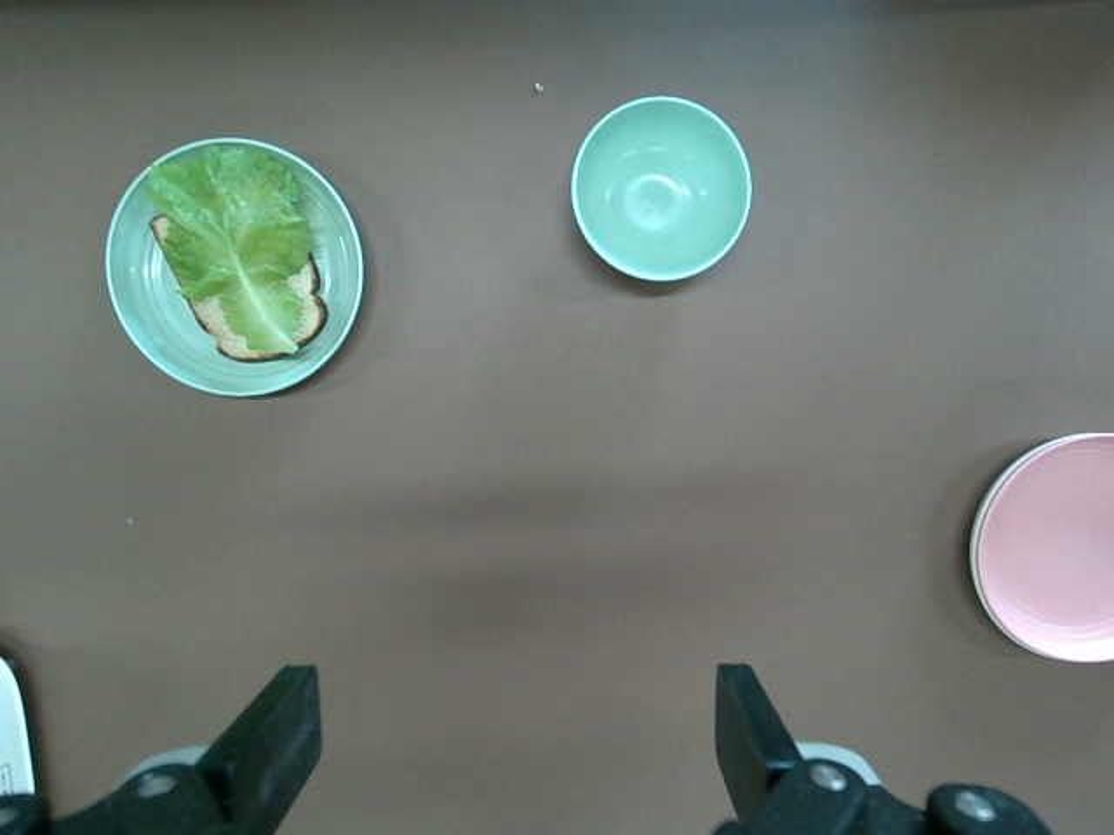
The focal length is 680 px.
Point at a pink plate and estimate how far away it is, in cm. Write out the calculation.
Position in the image: (1052, 550)
Opposite edges: (1040, 444), (1040, 654)
Size in the image = 654 - 444 = 210 px
True size: about 18.3 cm
Distance from the camera = focal length * true size / size in the image = 680 * 18.3 / 210 = 59.3 cm
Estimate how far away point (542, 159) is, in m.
0.55
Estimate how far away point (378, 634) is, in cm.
58.0
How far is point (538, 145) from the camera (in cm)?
55.1
